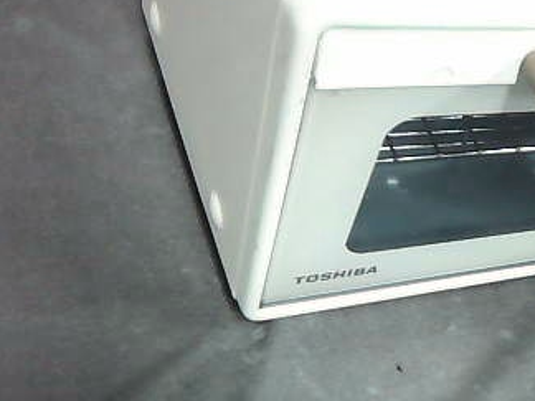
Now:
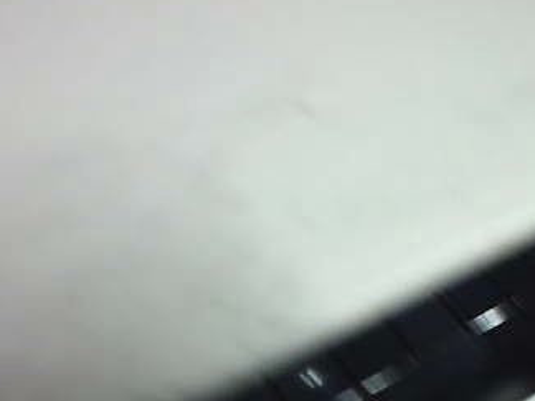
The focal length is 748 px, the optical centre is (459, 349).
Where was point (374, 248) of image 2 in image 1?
out of view
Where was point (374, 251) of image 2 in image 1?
out of view
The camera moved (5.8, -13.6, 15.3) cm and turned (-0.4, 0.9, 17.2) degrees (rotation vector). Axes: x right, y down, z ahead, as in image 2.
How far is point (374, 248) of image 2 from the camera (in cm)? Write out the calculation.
In image 1: out of view, so can't triangulate
Depth ≈ 13.1 cm
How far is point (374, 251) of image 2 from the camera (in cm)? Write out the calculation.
In image 1: out of view, so can't triangulate
Depth ≈ 13.1 cm
